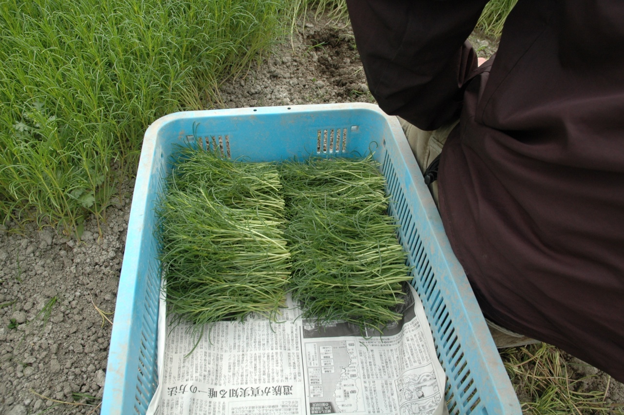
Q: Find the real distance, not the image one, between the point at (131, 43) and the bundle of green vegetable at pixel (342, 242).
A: 477 mm.
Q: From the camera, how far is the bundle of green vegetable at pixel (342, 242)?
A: 676 mm.
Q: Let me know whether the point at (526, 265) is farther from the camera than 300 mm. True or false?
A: True.
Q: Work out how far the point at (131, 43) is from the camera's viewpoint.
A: 775 mm.
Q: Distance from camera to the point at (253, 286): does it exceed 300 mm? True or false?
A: True.
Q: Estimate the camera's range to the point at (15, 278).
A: 702 mm.
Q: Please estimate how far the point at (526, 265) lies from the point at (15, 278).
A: 698 mm.
